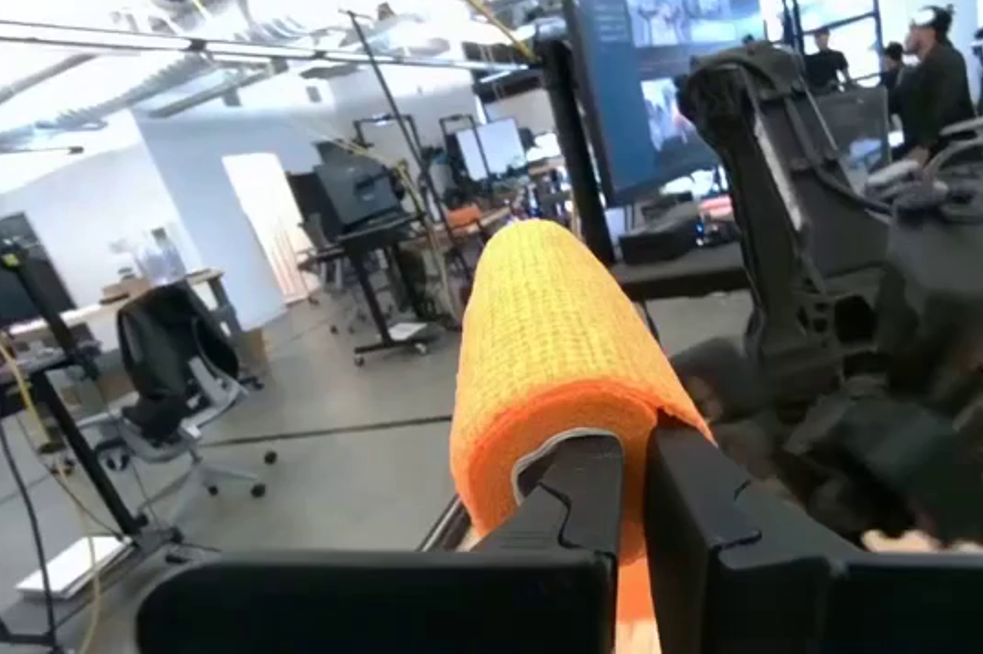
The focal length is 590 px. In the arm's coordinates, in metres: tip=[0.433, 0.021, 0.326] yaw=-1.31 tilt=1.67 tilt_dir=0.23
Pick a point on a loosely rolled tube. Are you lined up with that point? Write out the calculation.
Loosely rolled tube: at (543, 353)
Going straight down, the gripper lands at: (631, 433)
Error right in the picture ~ -0.011 m
Error up in the picture ~ -0.005 m (as if seen from straight overhead; perspective puts the point's pixel above the landing spot)
Picture right, in the arm's axes = (cos(yaw), sin(yaw)) = (cos(-1.31), sin(-1.31)) = (0.258, -0.966)
Picture up, in the arm's axes = (-sin(yaw), cos(yaw)) = (0.966, 0.258)
Move = error right * picture right + error up * picture up = -0.011 * (0.258, -0.966) + (-0.005) * (0.966, 0.258) = (-0.008, 0.009) m
New position = tip + move = (0.433, 0.021) + (-0.008, 0.009) = (0.425, 0.030) m
Distance to move = sqrt((-0.008)**2 + 0.009**2) = 0.012 m
Lined up (within 0.02 m)? 0.012 < 0.02, so yes
